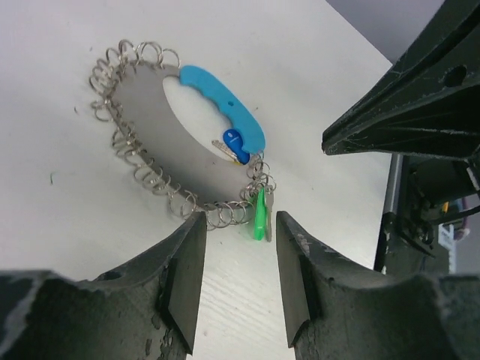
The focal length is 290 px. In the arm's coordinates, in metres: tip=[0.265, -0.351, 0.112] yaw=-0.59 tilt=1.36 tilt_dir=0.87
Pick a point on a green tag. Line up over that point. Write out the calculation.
Green tag: pixel (260, 211)
Going straight down, the gripper lands at: (184, 254)
Gap right in the picture ~ 0.060 m
Gap up in the picture ~ 0.039 m
Picture right, in the arm's axes = (cos(yaw), sin(yaw)) = (cos(-0.59), sin(-0.59)) = (0.831, -0.556)
Picture up, in the arm's axes = (-sin(yaw), cos(yaw)) = (0.556, 0.831)
Move = gap right * picture right + gap up * picture up = 0.060 * (0.831, -0.556) + 0.039 * (0.556, 0.831) = (0.072, -0.001) m
Goal = tip + move = (0.265, -0.351) + (0.072, -0.001) = (0.337, -0.352) m
Distance to move = sqrt(0.072**2 + (-0.001)**2) = 0.072 m
Lined up before the move (within 0.02 m)? 0.072 >= 0.02, so no
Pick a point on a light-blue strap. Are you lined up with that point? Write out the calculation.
Light-blue strap: pixel (193, 76)
Going straight down, the gripper lands at: (184, 254)
Gap right in the picture ~ -0.009 m (as if seen from straight overhead; perspective puts the point's pixel right of the landing spot)
Gap up in the picture ~ 0.175 m
Picture right, in the arm's axes = (cos(yaw), sin(yaw)) = (cos(-0.59), sin(-0.59)) = (0.831, -0.556)
Picture up, in the arm's axes = (-sin(yaw), cos(yaw)) = (0.556, 0.831)
Move = gap right * picture right + gap up * picture up = -0.009 * (0.831, -0.556) + 0.175 * (0.556, 0.831) = (0.090, 0.150) m
Goal = tip + move = (0.265, -0.351) + (0.090, 0.150) = (0.355, -0.201) m
Distance to move = sqrt(0.090**2 + 0.150**2) = 0.175 m
Lined up (within 0.02 m)? 0.175 >= 0.02, so no
